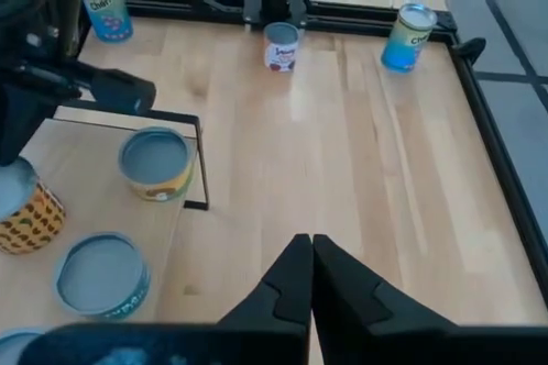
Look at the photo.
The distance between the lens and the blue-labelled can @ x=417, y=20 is 619 mm.
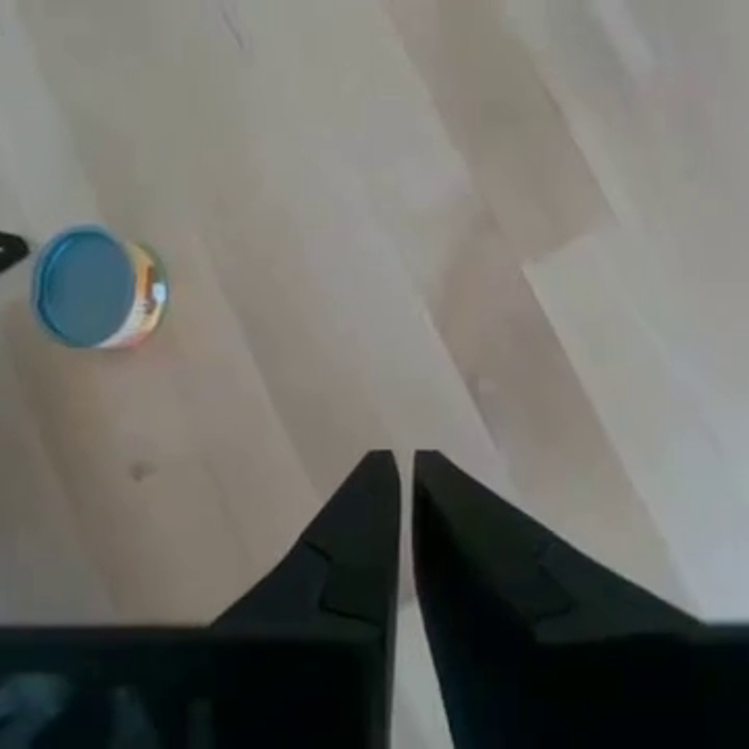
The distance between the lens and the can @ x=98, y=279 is 355 mm.
